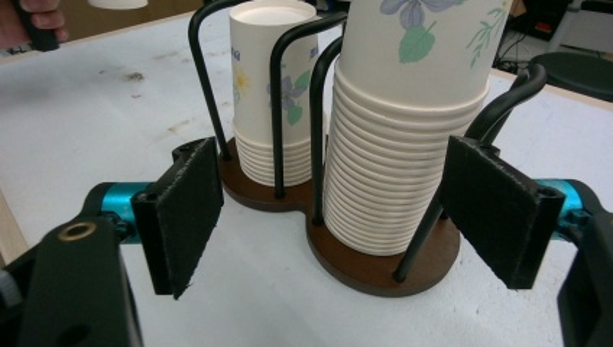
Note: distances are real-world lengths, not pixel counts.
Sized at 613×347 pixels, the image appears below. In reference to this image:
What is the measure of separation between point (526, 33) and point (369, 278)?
233.9 cm

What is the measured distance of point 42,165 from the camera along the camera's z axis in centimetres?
28.0

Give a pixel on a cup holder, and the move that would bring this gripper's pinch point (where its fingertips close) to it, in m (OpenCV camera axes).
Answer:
(375, 263), offset (0.035, 0.051, 0.085)

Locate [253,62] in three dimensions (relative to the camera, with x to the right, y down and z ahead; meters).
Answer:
(-0.031, -0.066, 0.187)

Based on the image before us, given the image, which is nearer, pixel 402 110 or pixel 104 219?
pixel 104 219

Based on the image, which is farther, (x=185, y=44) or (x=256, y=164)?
(x=185, y=44)

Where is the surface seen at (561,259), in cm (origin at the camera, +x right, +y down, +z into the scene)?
(17.5, 5.9, 21.3)

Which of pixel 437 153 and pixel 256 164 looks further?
pixel 256 164

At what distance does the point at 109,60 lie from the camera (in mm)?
449

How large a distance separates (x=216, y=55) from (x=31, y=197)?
0.30 m

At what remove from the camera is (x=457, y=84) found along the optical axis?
0.12 m

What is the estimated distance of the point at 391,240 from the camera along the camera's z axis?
190mm

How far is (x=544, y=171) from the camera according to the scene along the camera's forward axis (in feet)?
0.92

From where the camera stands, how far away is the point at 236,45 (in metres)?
0.19

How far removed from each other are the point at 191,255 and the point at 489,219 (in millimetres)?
79

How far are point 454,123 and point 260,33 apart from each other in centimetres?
11.4

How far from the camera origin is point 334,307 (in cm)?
18.8

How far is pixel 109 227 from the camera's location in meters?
0.07
